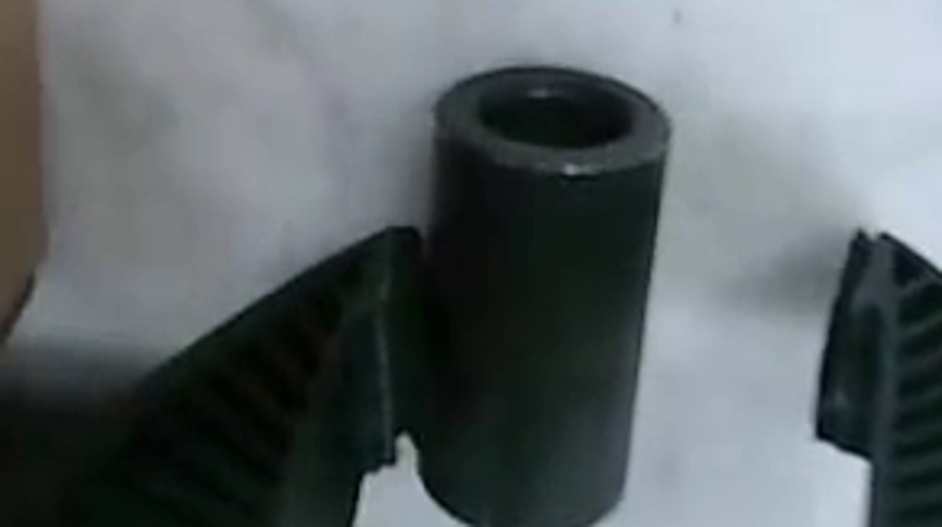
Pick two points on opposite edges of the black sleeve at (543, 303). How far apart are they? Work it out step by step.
Actual size ≈ 1.8 cm
Opposite edges: (421, 288), (646, 317)
Size in pixels = √((646 − 421)² + (317 − 288)²) = 227 px
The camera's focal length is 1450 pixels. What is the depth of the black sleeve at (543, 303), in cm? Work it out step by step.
Distance from the camera = focal length × actual size ÷ size in pixels = 1450 × 1.8 ÷ 227 = 11.5 cm
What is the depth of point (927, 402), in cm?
10.2
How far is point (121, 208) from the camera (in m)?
0.130
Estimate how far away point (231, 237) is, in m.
0.131
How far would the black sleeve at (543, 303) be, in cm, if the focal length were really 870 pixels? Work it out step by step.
Distance from the camera = focal length × actual size ÷ size in pixels = 870 × 1.8 ÷ 227 = 6.9 cm
